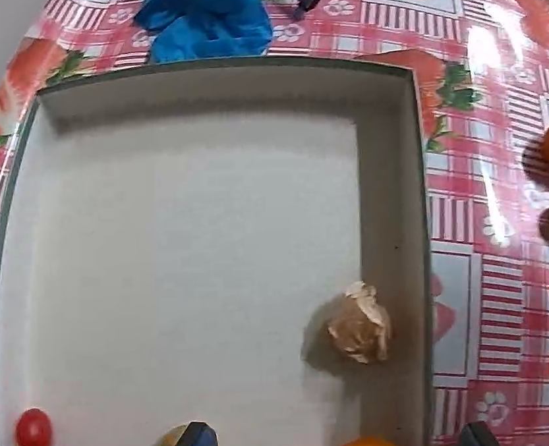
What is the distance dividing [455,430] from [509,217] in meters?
0.118

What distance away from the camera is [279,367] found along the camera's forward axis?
0.175 m

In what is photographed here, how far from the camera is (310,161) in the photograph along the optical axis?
0.208 metres

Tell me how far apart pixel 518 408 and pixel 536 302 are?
57mm

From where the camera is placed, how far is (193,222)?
201 mm

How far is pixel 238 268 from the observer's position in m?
0.192

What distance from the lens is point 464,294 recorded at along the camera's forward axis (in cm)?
18.2

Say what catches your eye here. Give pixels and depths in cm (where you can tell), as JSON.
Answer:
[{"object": "white tray", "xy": [228, 93], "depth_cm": 21.5}, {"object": "pale peeled fruit", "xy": [360, 332], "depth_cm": 15.7}, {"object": "yellowish fruit", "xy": [167, 441]}, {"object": "blue glove", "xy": [205, 12], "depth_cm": 23.6}]

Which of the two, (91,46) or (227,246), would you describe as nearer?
(227,246)

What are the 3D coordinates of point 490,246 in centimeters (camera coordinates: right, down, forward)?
(11.0, 0.8, 18.9)

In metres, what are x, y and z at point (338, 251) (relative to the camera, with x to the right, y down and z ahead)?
(0.030, 0.014, 0.191)

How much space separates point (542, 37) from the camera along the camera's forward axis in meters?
0.238

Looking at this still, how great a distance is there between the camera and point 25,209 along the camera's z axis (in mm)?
198

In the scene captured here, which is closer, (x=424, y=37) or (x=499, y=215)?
(x=499, y=215)

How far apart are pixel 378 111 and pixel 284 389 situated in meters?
0.152

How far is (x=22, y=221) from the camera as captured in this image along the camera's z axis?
0.196 metres

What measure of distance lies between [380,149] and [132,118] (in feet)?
0.461
